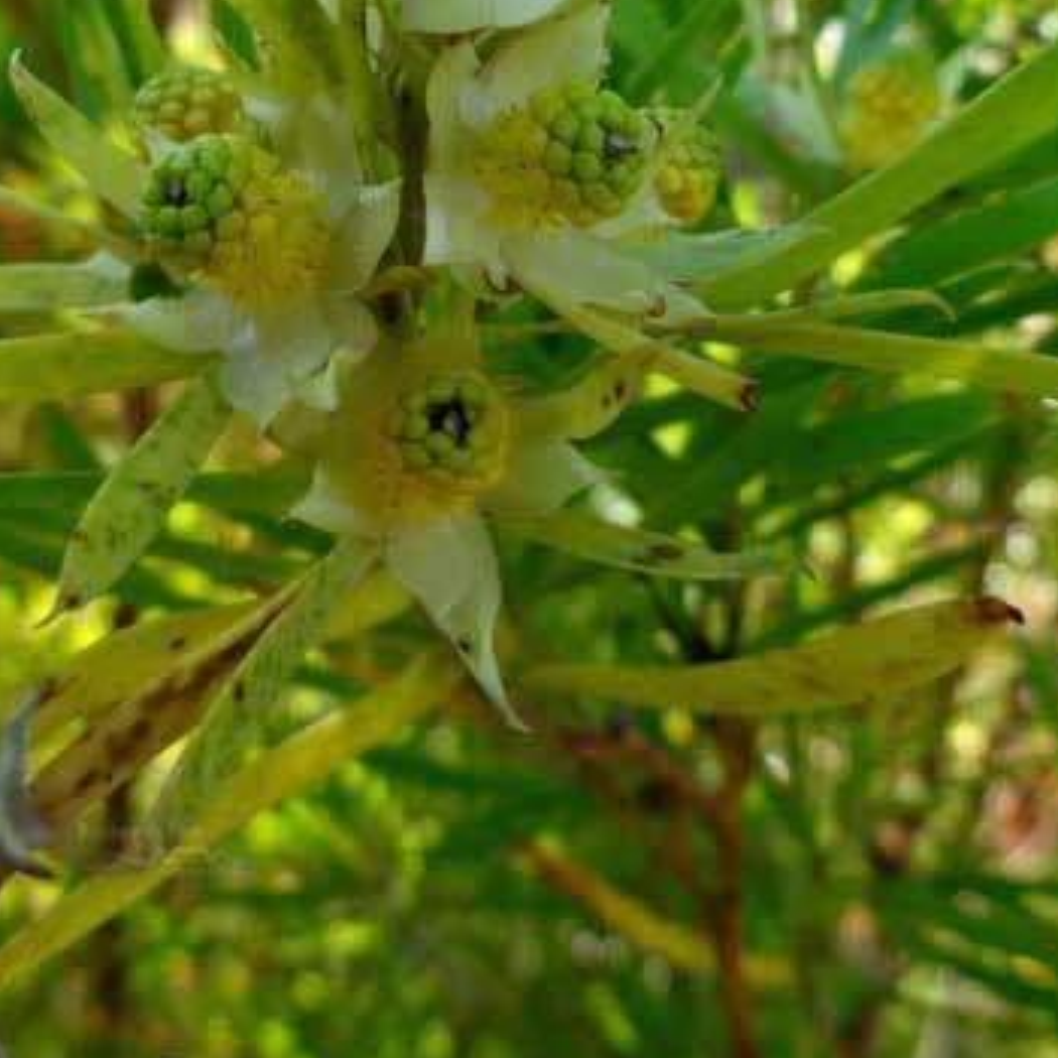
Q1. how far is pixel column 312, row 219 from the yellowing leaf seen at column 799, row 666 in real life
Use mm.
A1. 40 mm.

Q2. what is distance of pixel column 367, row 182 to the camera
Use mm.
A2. 165 mm.

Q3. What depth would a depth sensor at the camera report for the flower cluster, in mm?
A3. 165 mm.

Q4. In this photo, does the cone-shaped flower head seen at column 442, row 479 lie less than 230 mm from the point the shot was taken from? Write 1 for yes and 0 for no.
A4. 1

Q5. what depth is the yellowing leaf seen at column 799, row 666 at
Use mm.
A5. 165 mm.

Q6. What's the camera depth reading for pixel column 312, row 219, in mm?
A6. 161 mm.

